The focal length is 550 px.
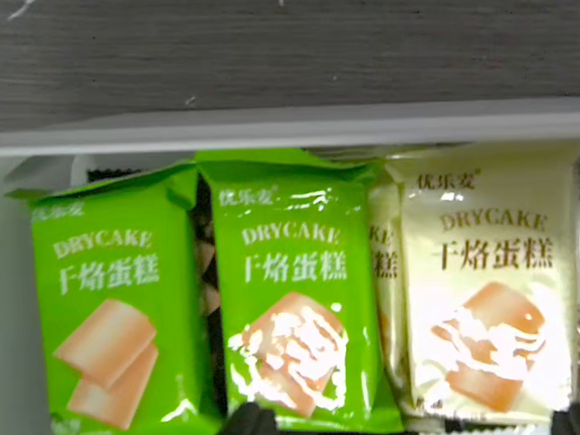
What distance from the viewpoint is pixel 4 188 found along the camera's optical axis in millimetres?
161

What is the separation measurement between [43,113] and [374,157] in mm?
125

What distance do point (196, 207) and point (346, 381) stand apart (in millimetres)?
60

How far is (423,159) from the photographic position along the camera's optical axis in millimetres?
139

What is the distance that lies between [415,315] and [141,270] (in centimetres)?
7.4

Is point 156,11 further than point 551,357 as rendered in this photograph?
Yes

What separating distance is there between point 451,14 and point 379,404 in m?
0.104

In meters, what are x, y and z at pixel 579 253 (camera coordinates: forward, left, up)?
(0.137, -0.076, -0.010)

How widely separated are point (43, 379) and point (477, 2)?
0.508 feet

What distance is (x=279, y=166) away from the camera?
15.0 cm

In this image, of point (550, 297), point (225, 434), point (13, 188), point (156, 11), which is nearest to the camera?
point (225, 434)

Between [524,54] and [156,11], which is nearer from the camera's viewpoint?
[524,54]

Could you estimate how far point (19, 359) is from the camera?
174mm

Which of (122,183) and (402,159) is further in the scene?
(122,183)

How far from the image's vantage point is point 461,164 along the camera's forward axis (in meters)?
0.135

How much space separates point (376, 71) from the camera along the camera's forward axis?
16.8cm

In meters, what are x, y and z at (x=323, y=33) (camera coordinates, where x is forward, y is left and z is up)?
(0.171, -0.011, 0.054)

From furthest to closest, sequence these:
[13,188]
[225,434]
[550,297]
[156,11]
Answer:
[156,11] → [13,188] → [550,297] → [225,434]

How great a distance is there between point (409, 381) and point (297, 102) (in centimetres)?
8.4

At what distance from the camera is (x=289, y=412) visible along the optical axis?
0.163 meters

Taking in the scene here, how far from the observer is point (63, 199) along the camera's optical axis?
0.170m

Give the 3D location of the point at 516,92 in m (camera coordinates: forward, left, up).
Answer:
(0.154, -0.067, 0.034)

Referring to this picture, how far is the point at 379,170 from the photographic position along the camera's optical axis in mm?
144
